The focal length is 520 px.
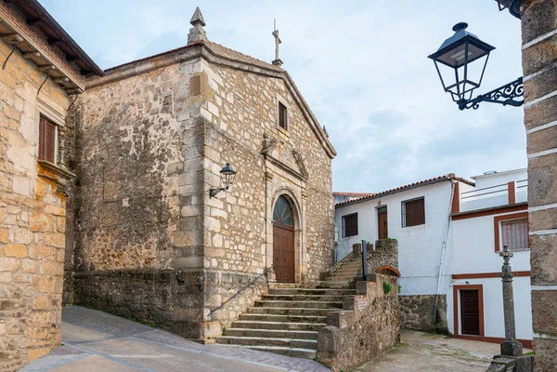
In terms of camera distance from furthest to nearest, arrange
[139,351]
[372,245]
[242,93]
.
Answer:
[372,245] → [242,93] → [139,351]

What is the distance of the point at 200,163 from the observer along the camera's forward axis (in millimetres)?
10305

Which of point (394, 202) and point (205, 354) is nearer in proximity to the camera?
point (205, 354)

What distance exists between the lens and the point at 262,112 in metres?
13.1

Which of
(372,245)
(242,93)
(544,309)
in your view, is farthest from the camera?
(372,245)

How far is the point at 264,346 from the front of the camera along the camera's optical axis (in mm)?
9617

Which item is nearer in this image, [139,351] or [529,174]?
[529,174]

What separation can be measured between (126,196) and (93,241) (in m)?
1.35

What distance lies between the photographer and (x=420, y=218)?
57.8ft

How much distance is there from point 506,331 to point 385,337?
3387 millimetres

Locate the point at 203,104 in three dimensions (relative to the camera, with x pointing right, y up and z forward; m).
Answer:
(-1.53, 1.67, 10.59)

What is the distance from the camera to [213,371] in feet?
25.4

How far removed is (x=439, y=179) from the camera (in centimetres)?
1686

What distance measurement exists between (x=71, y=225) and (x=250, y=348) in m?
5.20

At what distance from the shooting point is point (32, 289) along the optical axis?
689 centimetres

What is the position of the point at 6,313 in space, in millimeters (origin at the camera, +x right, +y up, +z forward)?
(-3346, -1567, 6336)

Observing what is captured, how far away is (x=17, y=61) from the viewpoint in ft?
22.4

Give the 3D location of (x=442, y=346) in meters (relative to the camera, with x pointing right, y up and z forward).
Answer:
(4.34, -4.24, 13.66)

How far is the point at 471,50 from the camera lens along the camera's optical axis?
491 cm

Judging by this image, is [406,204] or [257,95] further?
[406,204]

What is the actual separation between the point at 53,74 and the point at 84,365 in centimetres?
417

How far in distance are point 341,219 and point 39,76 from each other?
48.2 ft

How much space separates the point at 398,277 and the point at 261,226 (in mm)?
7381
